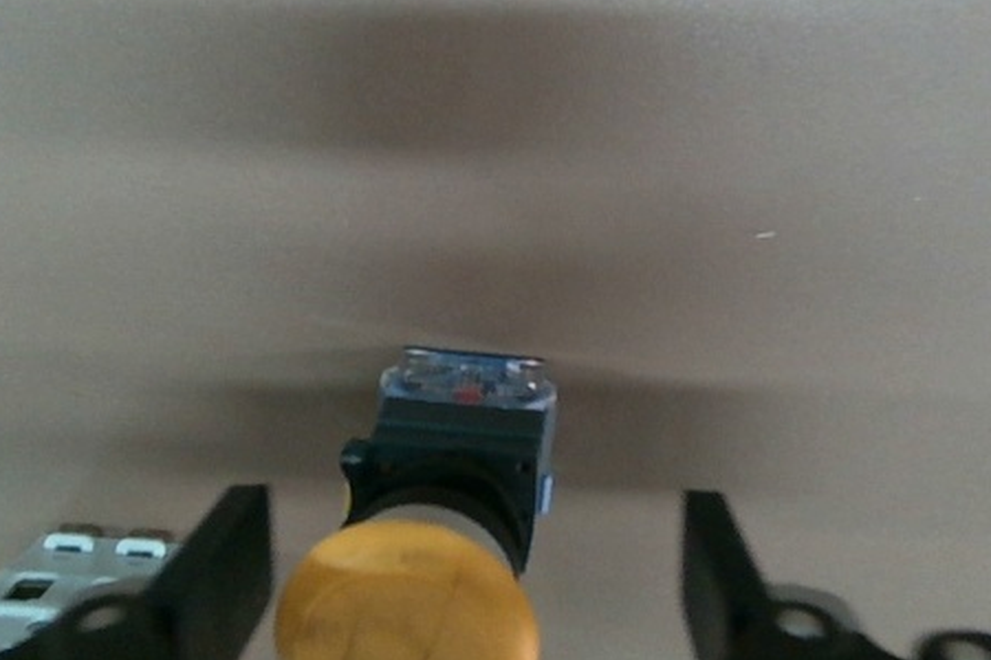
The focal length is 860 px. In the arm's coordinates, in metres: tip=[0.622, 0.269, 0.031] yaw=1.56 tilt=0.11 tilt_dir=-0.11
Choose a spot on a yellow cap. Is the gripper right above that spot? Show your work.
Yellow cap: at (404, 628)
Spot straight below the gripper: (482, 524)
Gap right in the picture ≈ -0.008 m
Gap up in the picture ≈ 0.012 m (as if seen from straight overhead; perspective puts the point's pixel below the landing spot)
Picture right, in the arm's axes = (cos(yaw), sin(yaw)) = (cos(1.56), sin(1.56)) = (0.011, 1.000)
Picture up, in the arm's axes = (-sin(yaw), cos(yaw)) = (-1.000, 0.011)
Move = gap right × picture right + gap up × picture up = -0.008 × (0.011, 1.000) + 0.012 × (-1.000, 0.011) = (-0.012, -0.008) m
Target = tip + move = (0.622, 0.269) + (-0.012, -0.008) = (0.610, 0.261) m
Distance to move = √((-0.012)² + (-0.008)²) = 0.014 m
Lined up (within 0.02 m)? 0.014 < 0.02, so yes
